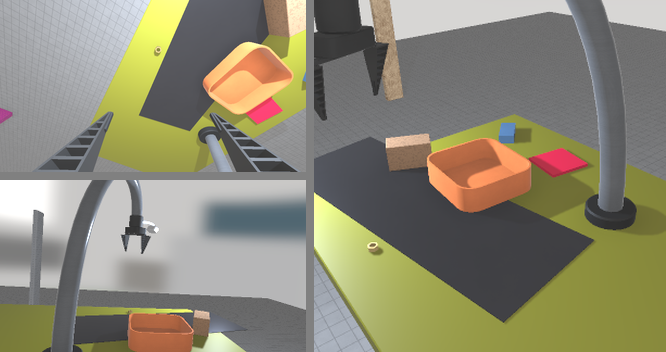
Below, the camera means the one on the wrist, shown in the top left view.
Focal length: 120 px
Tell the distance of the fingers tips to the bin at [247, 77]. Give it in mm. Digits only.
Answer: 381
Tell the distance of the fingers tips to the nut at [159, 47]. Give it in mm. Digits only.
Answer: 247
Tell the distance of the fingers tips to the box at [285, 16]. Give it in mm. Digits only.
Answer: 341
